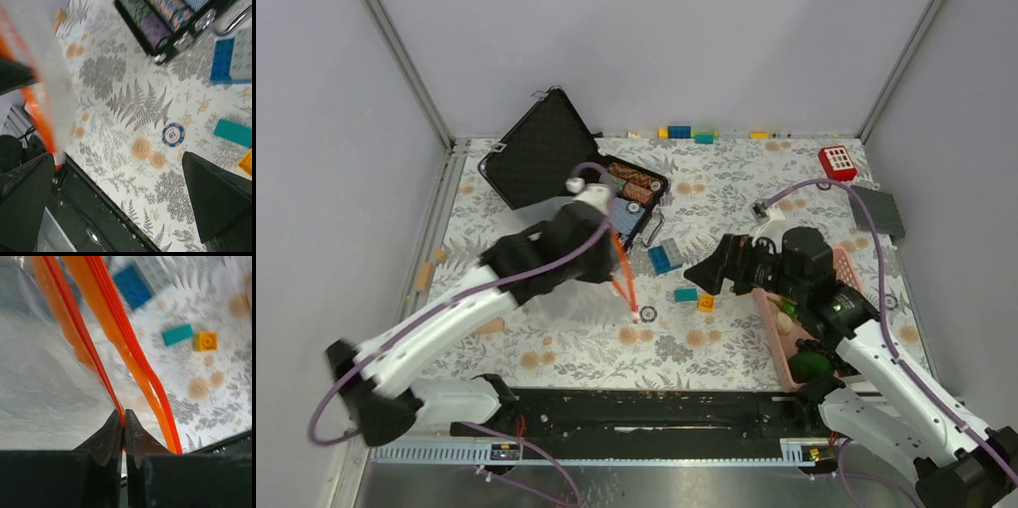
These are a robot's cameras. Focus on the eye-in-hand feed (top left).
Input: What distance is the teal brick located at <235, 132> from the robot's fingertips?
a. 150 mm
b. 221 mm
c. 102 mm
Output: b. 221 mm
Input: If the gripper were to line up with the strip located at <36, 110>, would it shift left or right?
a. left
b. right
Output: a. left
Input: Is the poker chip located at <173, 134> leftward or rightward of the gripper?
a. right
b. left
Output: a. right
Input: How much reach is still needed along the approach axis to get level with the poker chip located at <173, 134>?
a. 213 mm
b. 302 mm
c. 105 mm
d. 150 mm
Output: d. 150 mm
